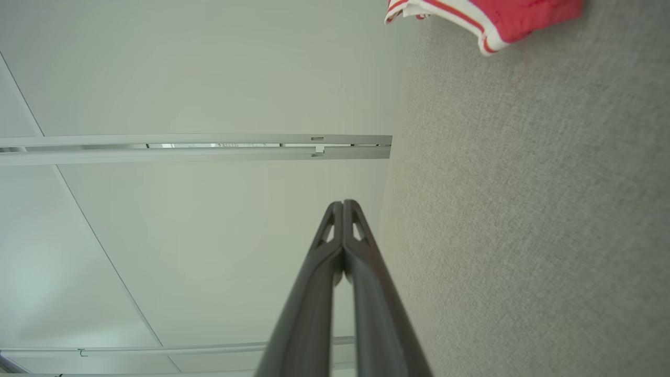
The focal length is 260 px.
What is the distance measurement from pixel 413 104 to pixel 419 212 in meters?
0.133

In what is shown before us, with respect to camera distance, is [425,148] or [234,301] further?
[234,301]

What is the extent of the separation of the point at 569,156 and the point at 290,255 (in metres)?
0.903

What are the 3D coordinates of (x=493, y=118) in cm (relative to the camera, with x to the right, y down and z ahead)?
(11.0, -4.9, 17.8)

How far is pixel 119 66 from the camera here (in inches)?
23.42

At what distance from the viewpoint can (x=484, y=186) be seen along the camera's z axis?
0.619 ft

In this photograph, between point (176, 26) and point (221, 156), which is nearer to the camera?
point (176, 26)

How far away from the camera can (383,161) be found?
78.5 cm

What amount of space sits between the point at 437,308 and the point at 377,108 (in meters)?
0.561

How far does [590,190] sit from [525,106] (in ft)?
0.198

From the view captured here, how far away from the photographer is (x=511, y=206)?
0.164 metres

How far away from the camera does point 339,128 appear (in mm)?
728

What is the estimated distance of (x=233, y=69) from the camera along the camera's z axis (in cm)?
62.4

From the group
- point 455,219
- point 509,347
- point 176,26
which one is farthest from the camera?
point 176,26

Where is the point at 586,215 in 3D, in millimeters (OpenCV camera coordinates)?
(120, 13, 120)

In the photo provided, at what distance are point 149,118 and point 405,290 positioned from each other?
0.732 meters

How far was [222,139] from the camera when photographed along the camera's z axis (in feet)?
2.320

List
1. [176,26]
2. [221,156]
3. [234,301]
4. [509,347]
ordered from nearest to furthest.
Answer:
[509,347], [176,26], [221,156], [234,301]

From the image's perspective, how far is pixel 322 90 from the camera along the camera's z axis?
26.33 inches

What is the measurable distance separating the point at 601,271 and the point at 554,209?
35 millimetres

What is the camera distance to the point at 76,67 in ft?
1.910

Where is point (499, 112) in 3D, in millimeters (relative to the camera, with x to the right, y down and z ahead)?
(110, -51, 172)

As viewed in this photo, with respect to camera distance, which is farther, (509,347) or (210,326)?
(210,326)
